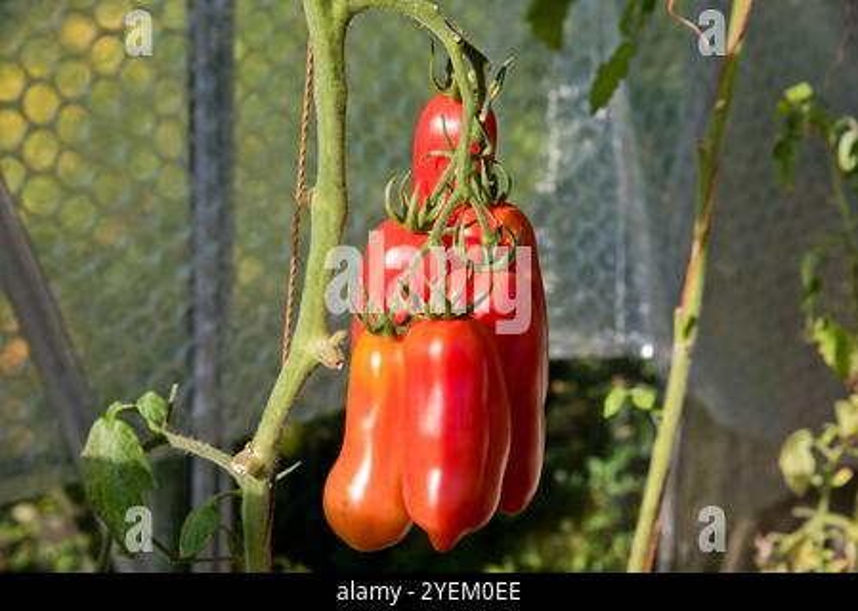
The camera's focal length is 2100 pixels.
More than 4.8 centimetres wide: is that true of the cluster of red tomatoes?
yes
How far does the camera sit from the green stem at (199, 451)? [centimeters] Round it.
82 centimetres
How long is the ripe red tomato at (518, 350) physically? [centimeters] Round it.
11 centimetres
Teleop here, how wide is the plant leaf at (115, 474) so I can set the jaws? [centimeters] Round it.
3 centimetres
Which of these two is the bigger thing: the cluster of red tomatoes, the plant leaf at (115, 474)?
the cluster of red tomatoes
